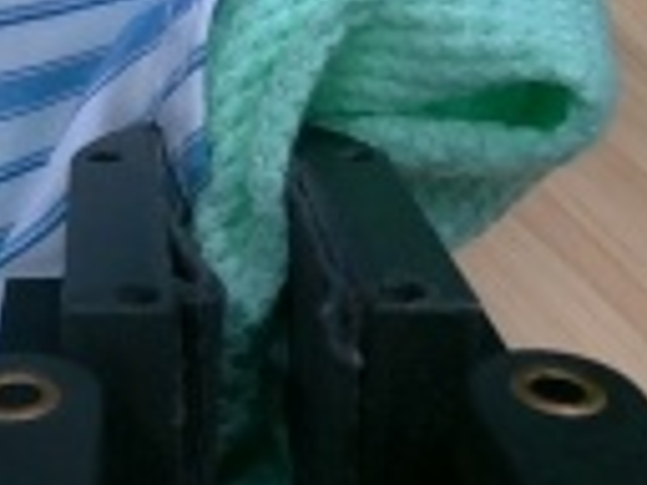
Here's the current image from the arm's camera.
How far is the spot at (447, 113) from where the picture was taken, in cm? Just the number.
11.0
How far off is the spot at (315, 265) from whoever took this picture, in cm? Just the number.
8.6
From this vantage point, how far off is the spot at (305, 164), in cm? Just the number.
9.6
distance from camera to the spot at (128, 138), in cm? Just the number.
9.9
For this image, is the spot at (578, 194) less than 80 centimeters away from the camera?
Yes
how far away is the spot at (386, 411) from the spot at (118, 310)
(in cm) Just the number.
1.9
